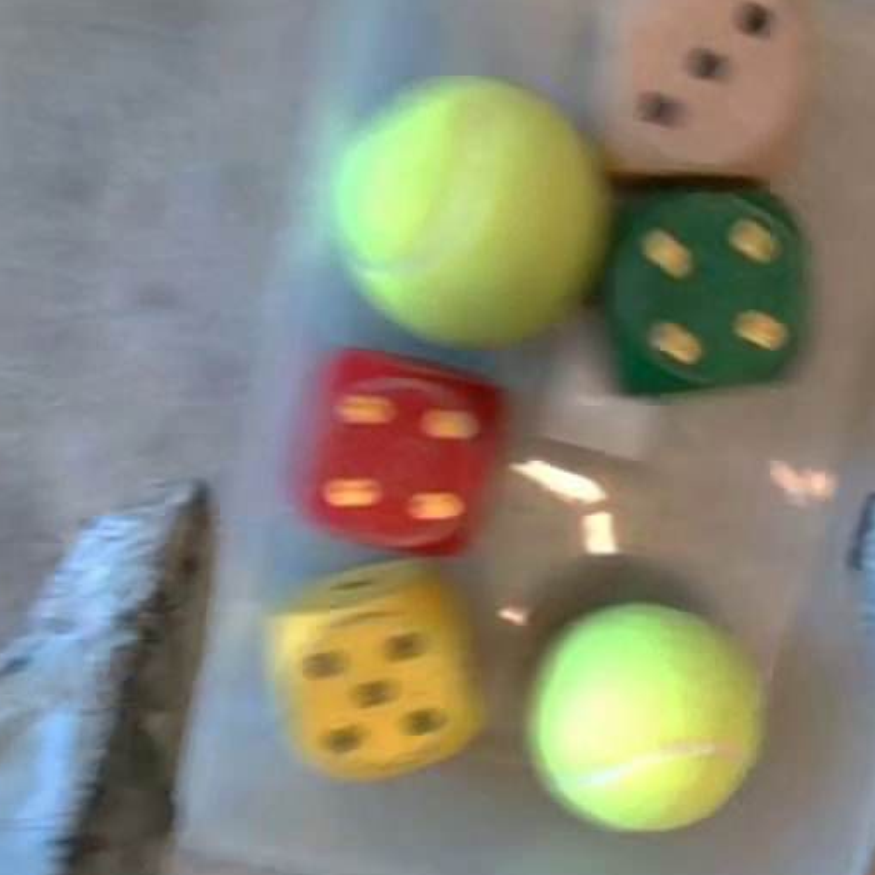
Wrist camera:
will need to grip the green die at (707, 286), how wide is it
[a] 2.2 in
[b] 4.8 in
a

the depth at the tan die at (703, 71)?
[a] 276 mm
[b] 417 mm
a

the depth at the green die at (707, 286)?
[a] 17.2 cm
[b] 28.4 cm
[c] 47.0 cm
b

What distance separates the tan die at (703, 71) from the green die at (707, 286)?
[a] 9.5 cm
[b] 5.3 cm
b

